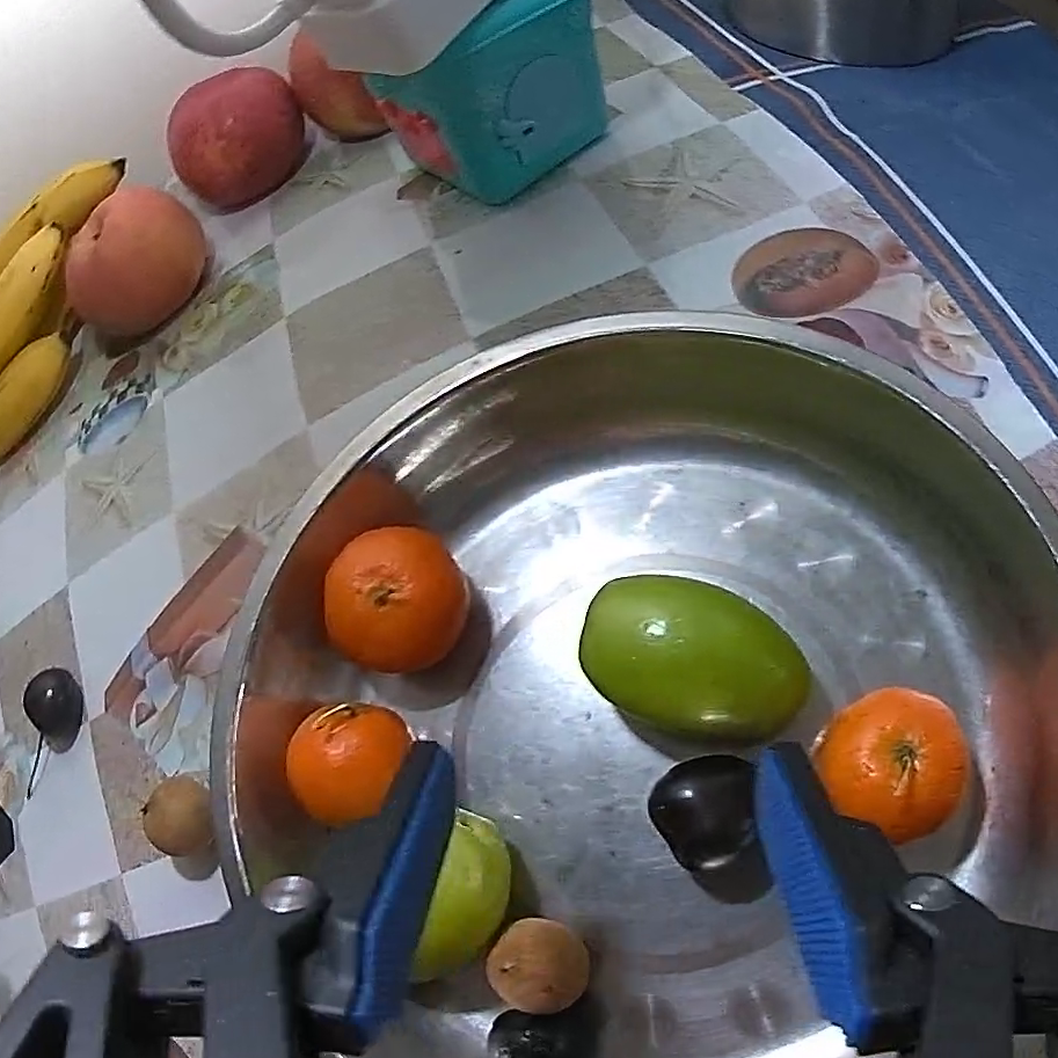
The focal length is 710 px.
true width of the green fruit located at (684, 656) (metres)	0.035
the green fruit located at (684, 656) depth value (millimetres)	159
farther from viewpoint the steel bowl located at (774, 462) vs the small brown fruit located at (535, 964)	steel bowl
